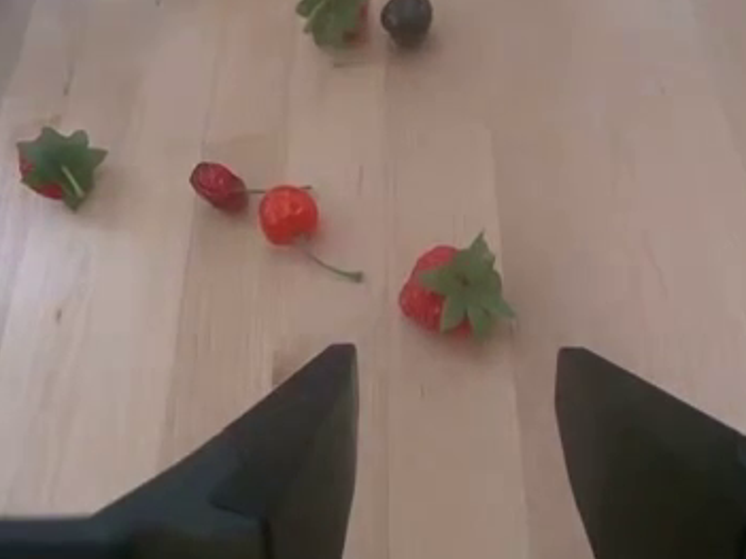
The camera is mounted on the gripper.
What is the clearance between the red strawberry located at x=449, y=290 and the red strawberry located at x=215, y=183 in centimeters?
9.8cm.
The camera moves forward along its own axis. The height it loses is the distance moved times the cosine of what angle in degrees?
32 degrees.
